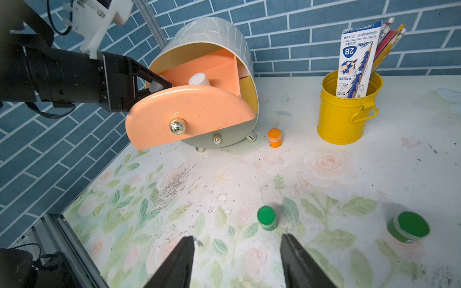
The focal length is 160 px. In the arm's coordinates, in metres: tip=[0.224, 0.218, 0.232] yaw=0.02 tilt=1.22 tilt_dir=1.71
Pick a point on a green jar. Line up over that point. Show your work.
Green jar: pixel (267, 217)
Where the gripper would land: (277, 282)
Offset right in the picture ~ 0.001 m
Offset up in the picture ~ 0.083 m
Picture right, in the arm's axes = (cos(yaw), sin(yaw)) = (cos(0.02), sin(0.02)) = (1.000, 0.020)
Picture up, in the arm's axes = (-sin(yaw), cos(yaw)) = (-0.020, 1.000)
Move = offset right * picture right + offset up * picture up = 0.001 * (1.000, 0.020) + 0.083 * (-0.020, 1.000) = (-0.001, 0.083) m
Target = tip + move = (0.224, 0.218) + (-0.001, 0.083) = (0.223, 0.301) m
Length of the move = sqrt((-0.001)**2 + 0.083**2) = 0.083 m
Already lined up (within 0.02 m)? 0.083 >= 0.02, so no
